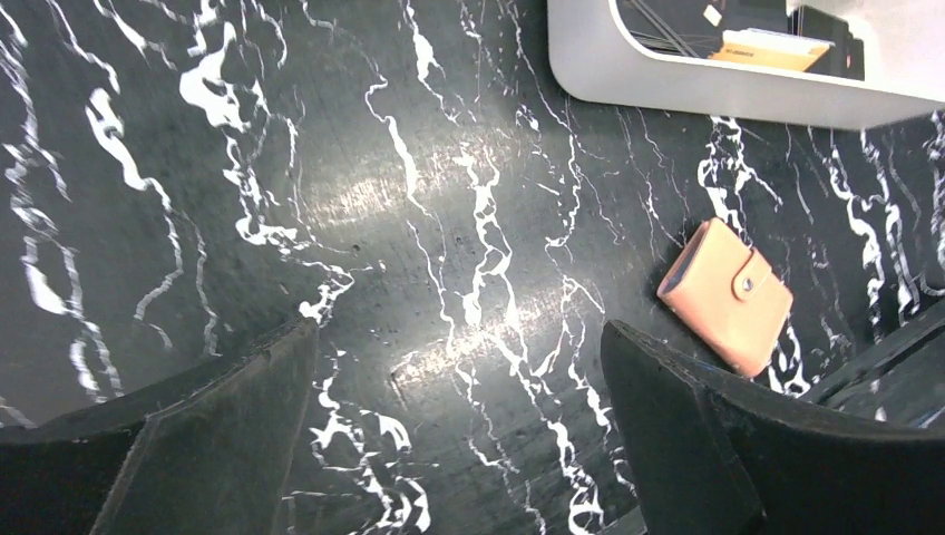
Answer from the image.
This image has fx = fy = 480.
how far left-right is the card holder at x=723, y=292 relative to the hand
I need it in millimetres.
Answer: 194 millimetres to the right
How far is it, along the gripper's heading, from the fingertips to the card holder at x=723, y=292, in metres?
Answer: 0.133 metres
